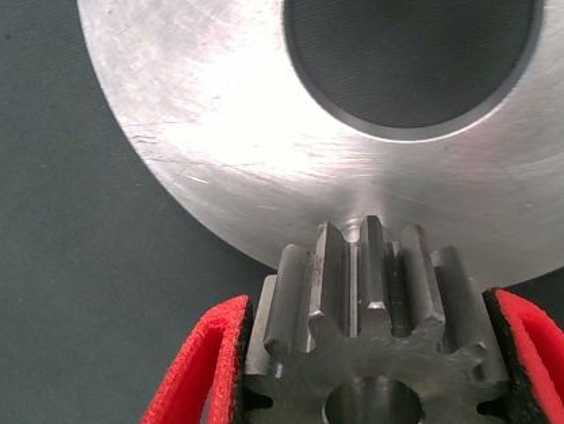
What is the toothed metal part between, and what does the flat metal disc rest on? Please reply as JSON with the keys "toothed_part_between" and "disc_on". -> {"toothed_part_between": "the two red gripper fingers", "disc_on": "a dark surface"}
Estimate the distance from the camera to the carrier plate near (221, 161). In millimeters, please. -> 122 mm
Estimate how far from the lens pixel (470, 365) is. In millimeters, please. -> 76 mm
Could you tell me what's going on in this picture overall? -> A gripper with red, black-padded fingers is holding a toothed metal part. Beyond it, a shiny metal disc with a round opening lies on a dark surface.
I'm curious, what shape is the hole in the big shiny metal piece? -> The hole is round.
